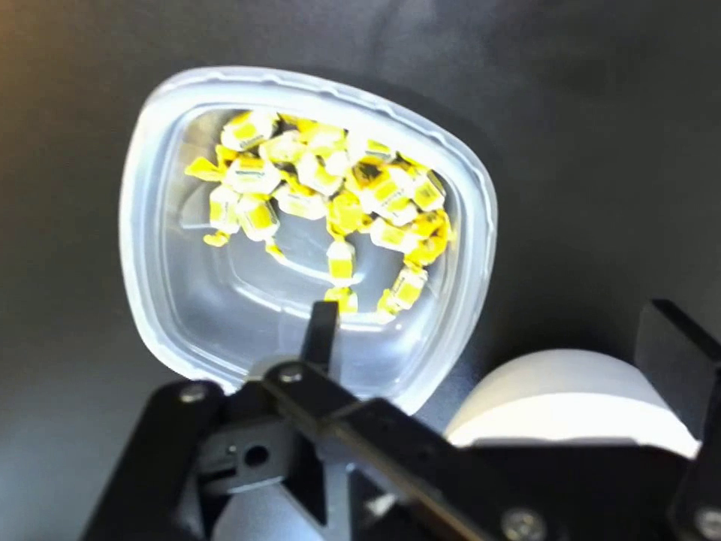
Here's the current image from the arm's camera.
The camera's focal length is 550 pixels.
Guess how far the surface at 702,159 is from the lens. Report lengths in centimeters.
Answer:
Around 25.0 cm.
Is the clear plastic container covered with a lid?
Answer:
No, the container is open at the top.
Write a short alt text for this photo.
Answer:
Yellow-wrapped candies in a clear plastic container
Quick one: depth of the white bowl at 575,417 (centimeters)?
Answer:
Around 24.1 cm.
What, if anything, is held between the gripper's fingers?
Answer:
Nothing that can be seen
